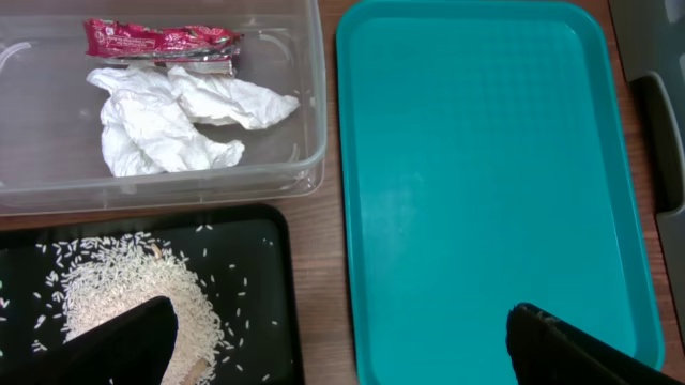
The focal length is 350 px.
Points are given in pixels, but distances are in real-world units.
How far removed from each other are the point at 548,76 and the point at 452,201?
18.9cm

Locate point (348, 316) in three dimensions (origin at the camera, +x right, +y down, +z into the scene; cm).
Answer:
(0.5, 11.4, 32.5)

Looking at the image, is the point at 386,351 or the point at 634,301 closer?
the point at 386,351

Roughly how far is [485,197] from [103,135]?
0.36 m

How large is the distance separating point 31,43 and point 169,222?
22.3 cm

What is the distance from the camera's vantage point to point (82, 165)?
318 mm

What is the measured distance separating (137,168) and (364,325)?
24.4 centimetres

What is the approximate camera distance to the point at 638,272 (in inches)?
13.71

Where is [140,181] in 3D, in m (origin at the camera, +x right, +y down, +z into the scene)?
(-0.146, -0.009, 0.250)

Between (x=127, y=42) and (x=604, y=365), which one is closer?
(x=604, y=365)

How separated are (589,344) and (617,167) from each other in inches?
15.38

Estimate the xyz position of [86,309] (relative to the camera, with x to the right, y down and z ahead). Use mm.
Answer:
(-223, 101, 298)

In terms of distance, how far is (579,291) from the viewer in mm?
350

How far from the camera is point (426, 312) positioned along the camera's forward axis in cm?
33.0

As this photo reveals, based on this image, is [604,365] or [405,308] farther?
[405,308]

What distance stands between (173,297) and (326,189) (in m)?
0.17

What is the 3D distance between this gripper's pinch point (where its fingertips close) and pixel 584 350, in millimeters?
56

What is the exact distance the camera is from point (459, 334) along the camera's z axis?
1.082ft

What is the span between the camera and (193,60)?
0.30 m

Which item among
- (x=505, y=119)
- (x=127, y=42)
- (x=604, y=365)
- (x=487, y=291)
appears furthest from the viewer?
(x=505, y=119)

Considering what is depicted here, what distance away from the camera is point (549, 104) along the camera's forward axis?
38.3cm

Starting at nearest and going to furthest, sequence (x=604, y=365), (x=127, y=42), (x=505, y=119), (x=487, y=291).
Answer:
(x=604, y=365) → (x=127, y=42) → (x=487, y=291) → (x=505, y=119)

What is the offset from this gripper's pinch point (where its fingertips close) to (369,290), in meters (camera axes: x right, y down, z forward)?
(0.026, 0.058, 0.233)

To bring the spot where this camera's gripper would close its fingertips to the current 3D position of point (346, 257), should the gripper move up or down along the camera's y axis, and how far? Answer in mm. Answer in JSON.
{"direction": "down", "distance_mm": 27}

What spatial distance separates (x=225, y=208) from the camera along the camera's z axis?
1.056 feet

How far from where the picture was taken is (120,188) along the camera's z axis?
0.945 feet

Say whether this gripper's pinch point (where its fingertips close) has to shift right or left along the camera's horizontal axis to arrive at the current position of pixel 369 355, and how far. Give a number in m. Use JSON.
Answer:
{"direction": "right", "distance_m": 0.025}
